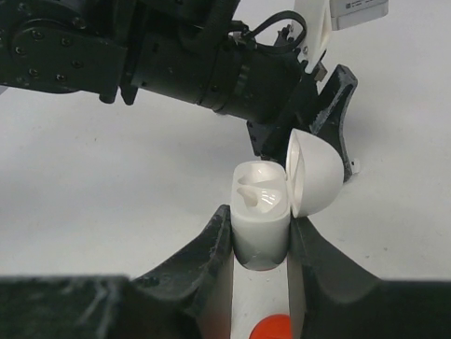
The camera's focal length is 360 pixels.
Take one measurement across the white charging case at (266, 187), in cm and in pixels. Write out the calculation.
Physical span ≈ 3.1 cm
Edges: (240, 165), (301, 217)
Span in the image = √((301 − 240)² + (217 − 165)²) = 80 px
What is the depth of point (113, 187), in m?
0.426
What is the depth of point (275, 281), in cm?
31.0
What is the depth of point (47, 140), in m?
0.515
